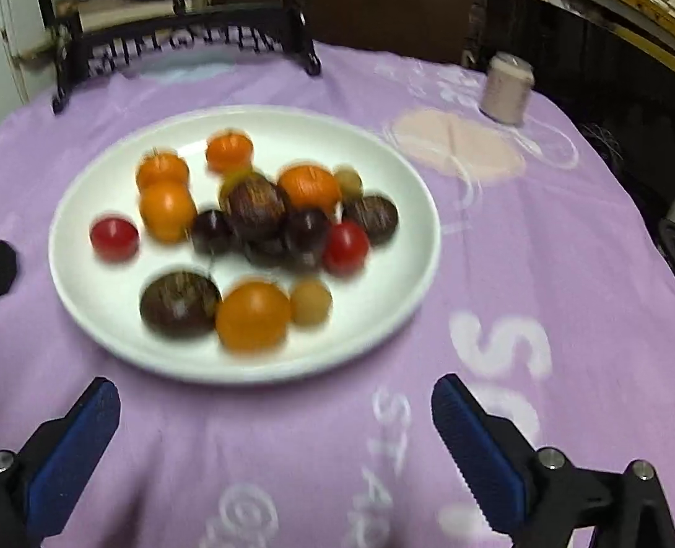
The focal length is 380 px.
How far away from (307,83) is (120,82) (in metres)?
0.27

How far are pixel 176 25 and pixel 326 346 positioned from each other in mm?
508

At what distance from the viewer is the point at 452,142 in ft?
1.27

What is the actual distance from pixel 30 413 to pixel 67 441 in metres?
0.13

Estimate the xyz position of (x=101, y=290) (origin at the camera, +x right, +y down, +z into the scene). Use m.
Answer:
(-0.139, 0.010, 0.194)

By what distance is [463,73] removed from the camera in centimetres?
58.2

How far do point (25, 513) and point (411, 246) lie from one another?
9.08 inches

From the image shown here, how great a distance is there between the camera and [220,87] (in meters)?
0.44

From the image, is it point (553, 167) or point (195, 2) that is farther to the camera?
point (195, 2)

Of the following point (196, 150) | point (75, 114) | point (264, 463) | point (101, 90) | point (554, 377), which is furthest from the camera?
point (101, 90)

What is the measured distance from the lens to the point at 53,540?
107 mm

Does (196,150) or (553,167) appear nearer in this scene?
(196,150)

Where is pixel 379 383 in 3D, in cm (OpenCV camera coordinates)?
(2.3, 5.8, 19.8)

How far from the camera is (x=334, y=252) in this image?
0.22 meters

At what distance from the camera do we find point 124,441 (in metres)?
0.15

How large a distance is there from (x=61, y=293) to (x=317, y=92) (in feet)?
1.30

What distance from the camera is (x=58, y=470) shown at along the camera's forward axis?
0.196ft

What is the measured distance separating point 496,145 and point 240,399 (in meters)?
0.38

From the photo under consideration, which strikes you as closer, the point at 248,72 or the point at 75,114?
the point at 75,114

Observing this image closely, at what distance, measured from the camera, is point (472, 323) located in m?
0.23

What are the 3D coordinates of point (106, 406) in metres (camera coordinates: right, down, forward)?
(-0.066, 0.040, 0.092)

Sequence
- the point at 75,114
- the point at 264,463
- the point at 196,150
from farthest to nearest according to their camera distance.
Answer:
the point at 75,114
the point at 196,150
the point at 264,463

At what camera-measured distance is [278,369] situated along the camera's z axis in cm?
15.8
